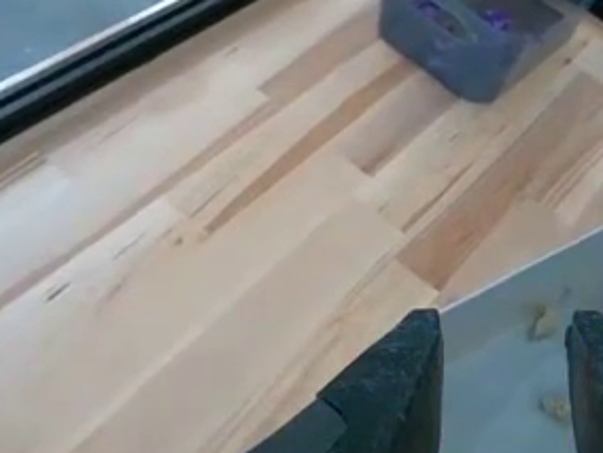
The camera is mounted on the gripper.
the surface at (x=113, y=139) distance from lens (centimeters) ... 49.3
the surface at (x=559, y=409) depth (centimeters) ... 39.9
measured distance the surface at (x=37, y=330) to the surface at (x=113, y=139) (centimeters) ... 14.2
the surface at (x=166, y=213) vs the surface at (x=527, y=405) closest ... surface at (x=527, y=405)
